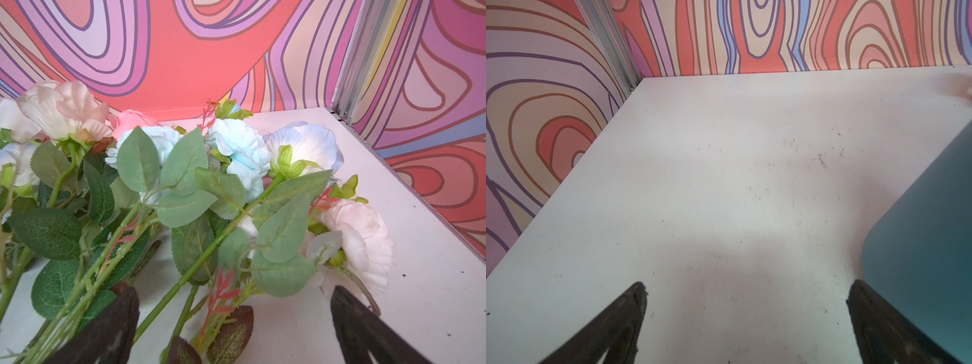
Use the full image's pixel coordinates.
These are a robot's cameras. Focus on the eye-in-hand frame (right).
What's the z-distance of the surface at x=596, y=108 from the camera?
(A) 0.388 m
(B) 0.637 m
A
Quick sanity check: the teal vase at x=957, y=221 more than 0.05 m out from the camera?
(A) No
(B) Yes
B
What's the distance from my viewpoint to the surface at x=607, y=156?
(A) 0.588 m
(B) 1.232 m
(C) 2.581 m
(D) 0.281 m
D
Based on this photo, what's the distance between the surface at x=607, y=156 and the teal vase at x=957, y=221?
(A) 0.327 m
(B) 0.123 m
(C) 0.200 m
A
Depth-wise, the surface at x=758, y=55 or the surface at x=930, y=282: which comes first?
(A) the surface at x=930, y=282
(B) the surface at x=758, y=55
A
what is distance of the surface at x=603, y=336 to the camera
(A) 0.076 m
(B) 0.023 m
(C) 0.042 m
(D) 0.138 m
A
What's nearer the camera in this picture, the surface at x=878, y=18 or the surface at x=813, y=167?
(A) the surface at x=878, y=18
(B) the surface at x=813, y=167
B
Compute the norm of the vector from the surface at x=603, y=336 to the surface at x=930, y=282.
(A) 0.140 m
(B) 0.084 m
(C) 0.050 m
A
